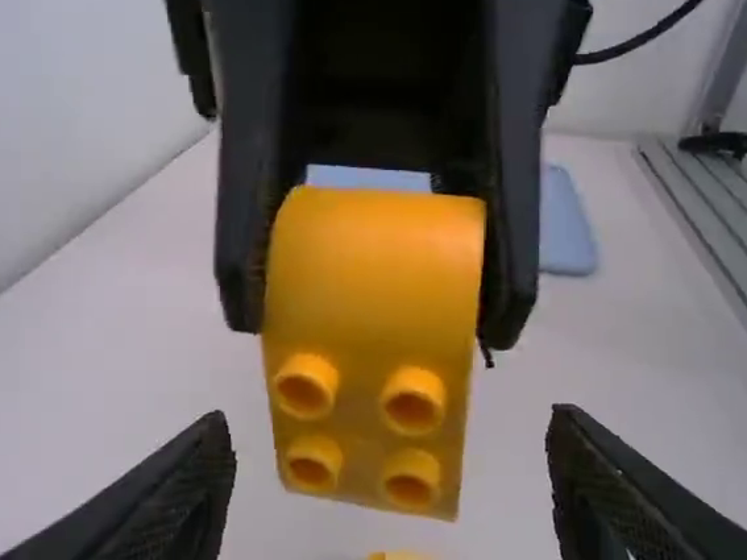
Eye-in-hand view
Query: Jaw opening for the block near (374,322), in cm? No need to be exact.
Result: 3 cm
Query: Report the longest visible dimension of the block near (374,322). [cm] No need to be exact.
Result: 5 cm
